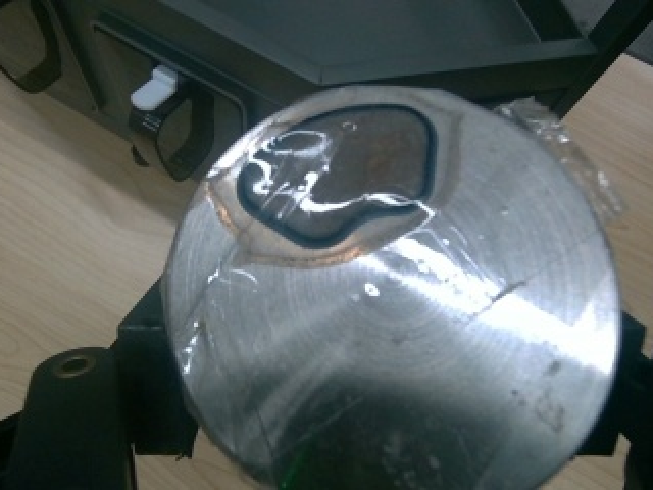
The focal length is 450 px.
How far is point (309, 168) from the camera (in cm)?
8.0
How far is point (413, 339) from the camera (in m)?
0.069
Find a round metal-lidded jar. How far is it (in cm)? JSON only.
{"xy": [392, 284], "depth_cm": 7.2}
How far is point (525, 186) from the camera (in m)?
0.077
